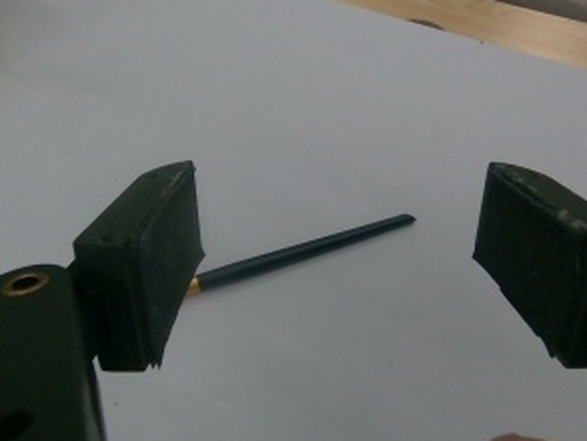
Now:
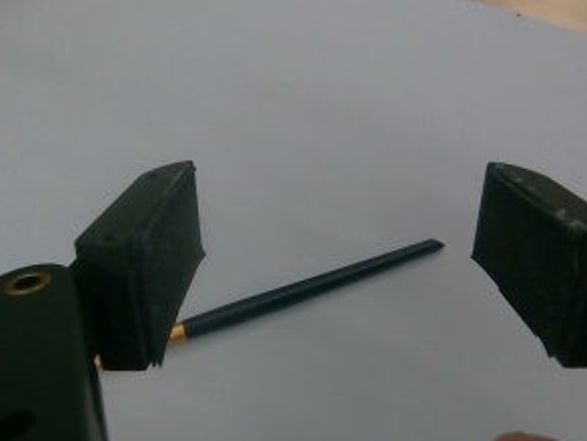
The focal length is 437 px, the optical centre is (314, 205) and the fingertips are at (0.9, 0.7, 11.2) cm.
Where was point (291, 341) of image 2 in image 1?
[288, 294]
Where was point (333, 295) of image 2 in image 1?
[324, 258]
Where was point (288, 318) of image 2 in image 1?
[286, 275]
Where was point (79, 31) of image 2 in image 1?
[109, 55]
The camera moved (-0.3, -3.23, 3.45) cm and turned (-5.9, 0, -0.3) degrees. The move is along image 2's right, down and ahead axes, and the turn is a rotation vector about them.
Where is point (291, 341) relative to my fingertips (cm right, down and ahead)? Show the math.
Same point in image 1: (288, 294)
Lens distortion: small
With the camera's turn undone = (288, 294) rotated by (5.9, 0, 0.3) degrees = (288, 248)
Parallax in y = 248 − 341 = -93 px
Pixels from centre = 248 − 205 = 43 px
Depth = (focal length × move down − pixels from centre × move ahead) ÷ parallax = (437 × (-3.23) − 43 × 3.45) ÷ (-93) = (-1411.51 − 148.35) ÷ (-93) = -1559.86 ÷ (-93) = 16.8 cm
Right of the camera = (x − centre x) × depth ÷ focal length = (291 − 314) × 16.8 ÷ 437 = -0.9 cm
Down from the camera = (y − centre y) × depth ÷ focal length = (341 − 205) × 16.8 ÷ 437 = 5.2 cm
Offset = (right, down, depth) − fingertips = (-0.9, 5.2, 16.8) − (0.9, 0.7, 11.2) = (-1.8, 4.5, 5.6) cm
Would closing now pinch that exact spot? no
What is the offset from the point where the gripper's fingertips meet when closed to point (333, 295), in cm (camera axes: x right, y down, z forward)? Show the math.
Same point in image 1: (324, 258)
Lens distortion: small
With the camera's turn undone = (324, 258) rotated by (5.9, 0, 0.3) degrees = (324, 213)
Parallax in y = 213 − 295 = -82 px
Pixels from centre = 213 − 205 = 8 px
Depth = (focal length × move down − pixels from centre × move ahead) ÷ parallax = (437 × (-3.23) − 8 × 3.45) ÷ (-82) = (-1411.51 − 27.6) ÷ (-82) = -1439.11 ÷ (-82) = 17.6 cm
Right of the camera = (x − centre x) × depth ÷ focal length = (333 − 314) × 17.6 ÷ 437 = 0.8 cm
Down from the camera = (y − centre y) × depth ÷ focal length = (295 − 205) × 17.6 ÷ 437 = 3.6 cm
Offset = (right, down, depth) − fingertips = (0.8, 3.6, 17.6) − (0.9, 0.7, 11.2) = (-0.1, 2.9, 6.4) cm
Would closing now pinch that exact spot? no
